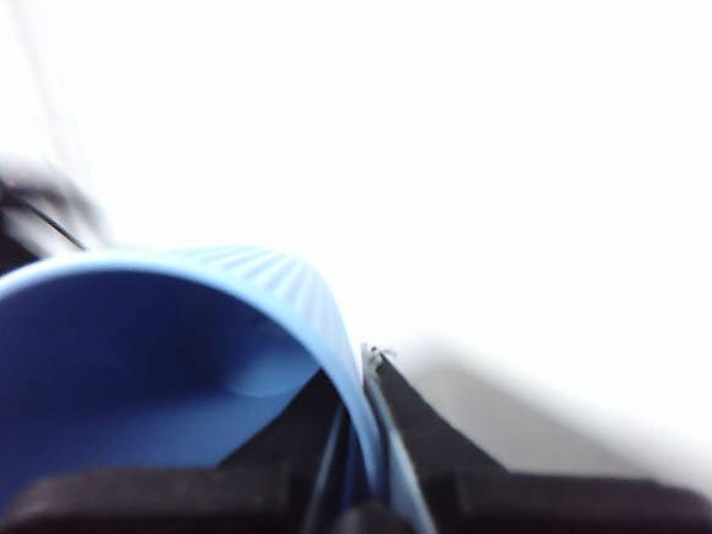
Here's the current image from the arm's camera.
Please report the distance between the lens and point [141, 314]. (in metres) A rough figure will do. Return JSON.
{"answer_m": 0.17}
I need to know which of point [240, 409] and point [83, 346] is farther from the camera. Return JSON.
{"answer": "point [240, 409]"}
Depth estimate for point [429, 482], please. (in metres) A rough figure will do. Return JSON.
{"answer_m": 0.07}
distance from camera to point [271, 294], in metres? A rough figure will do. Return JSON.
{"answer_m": 0.10}
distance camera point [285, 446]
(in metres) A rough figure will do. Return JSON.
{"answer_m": 0.09}
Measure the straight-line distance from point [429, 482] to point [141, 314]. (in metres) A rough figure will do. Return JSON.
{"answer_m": 0.13}
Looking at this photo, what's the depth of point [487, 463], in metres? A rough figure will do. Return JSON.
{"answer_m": 0.08}
